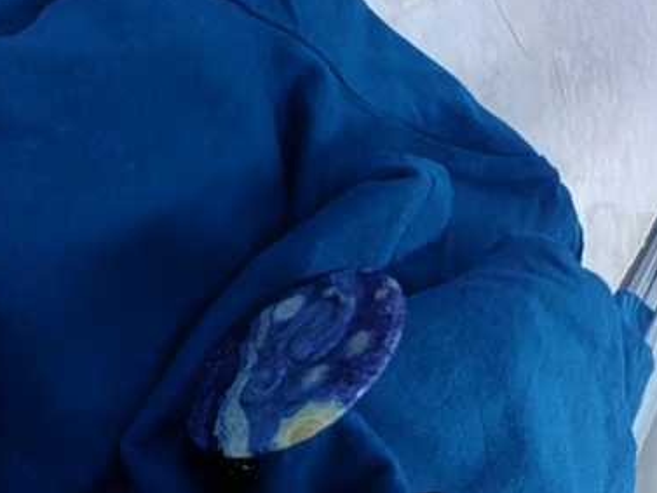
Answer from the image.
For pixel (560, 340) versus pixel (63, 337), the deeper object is pixel (560, 340).
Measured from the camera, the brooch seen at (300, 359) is 103 mm away.
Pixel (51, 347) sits 99 mm from the camera.
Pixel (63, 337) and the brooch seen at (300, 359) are 42 mm apart.
